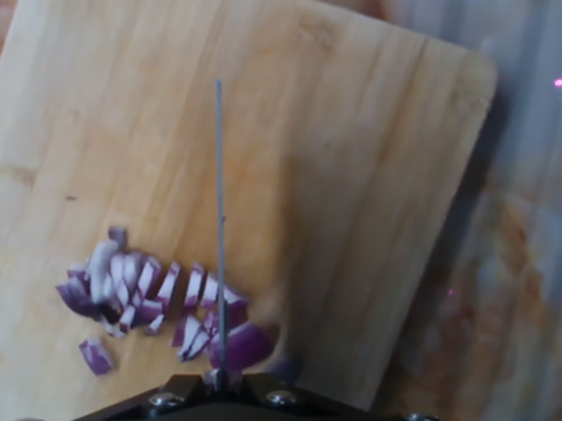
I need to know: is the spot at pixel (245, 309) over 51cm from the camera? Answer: no
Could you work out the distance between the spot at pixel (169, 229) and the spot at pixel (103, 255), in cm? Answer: 3.5cm
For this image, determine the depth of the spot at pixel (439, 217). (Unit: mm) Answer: 300mm
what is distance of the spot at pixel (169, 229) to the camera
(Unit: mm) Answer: 302mm
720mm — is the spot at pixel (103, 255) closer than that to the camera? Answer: yes
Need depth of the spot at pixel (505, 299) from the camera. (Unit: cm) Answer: 31.8cm
